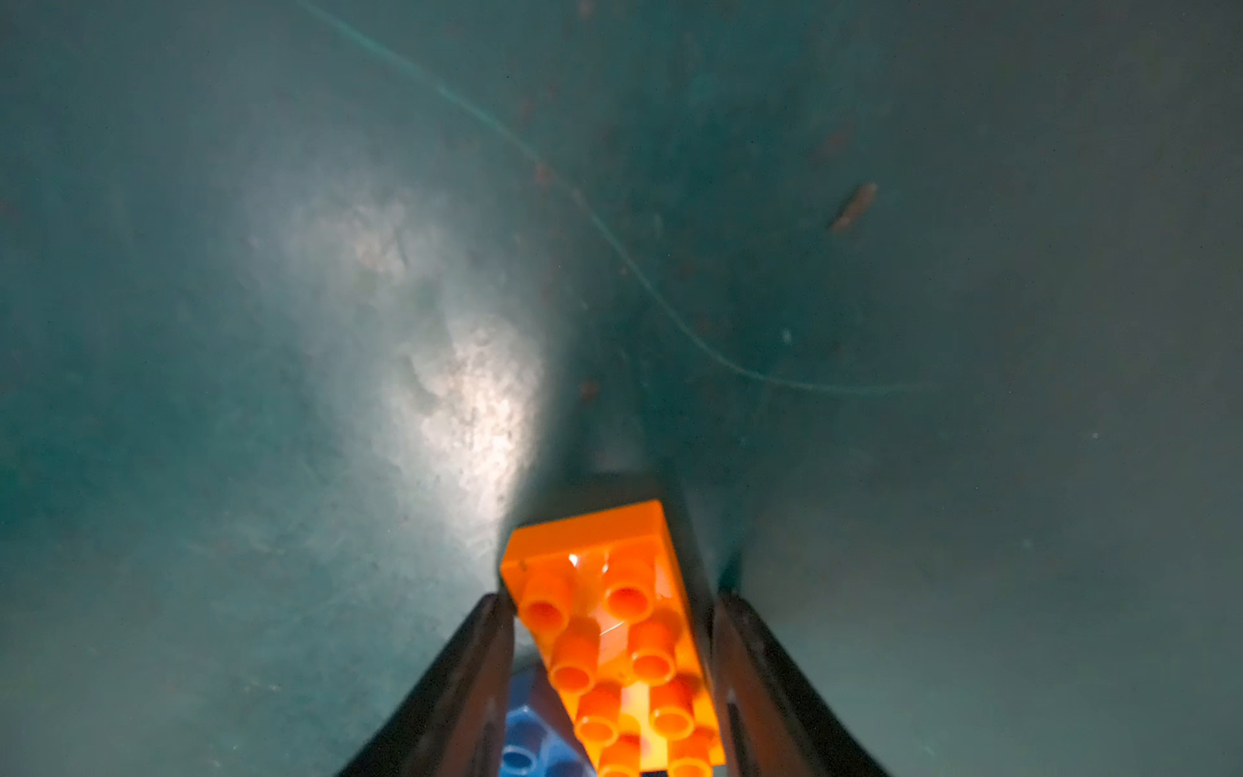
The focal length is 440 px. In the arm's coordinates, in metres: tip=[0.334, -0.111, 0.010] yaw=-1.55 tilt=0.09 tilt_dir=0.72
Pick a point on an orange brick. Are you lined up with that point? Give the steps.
Orange brick: pixel (589, 570)
Going straight down, the gripper lands at: (618, 626)
Gap right in the image ≈ -0.005 m
Gap up in the image ≈ 0.022 m
Image right, in the arm's axes = (cos(yaw), sin(yaw)) = (cos(-1.55), sin(-1.55)) = (0.021, -1.000)
Image up, in the arm's axes = (-sin(yaw), cos(yaw)) = (1.000, 0.021)
Move = gap right × image right + gap up × image up = -0.005 × (0.021, -1.000) + 0.022 × (1.000, 0.021) = (0.022, 0.005) m
Goal = tip + move = (0.334, -0.111) + (0.022, 0.005) = (0.356, -0.106) m
Distance to move = √(0.022² + 0.005²) = 0.023 m
Lined up (within 0.02 m)? 0.023 ≥ 0.02, so no
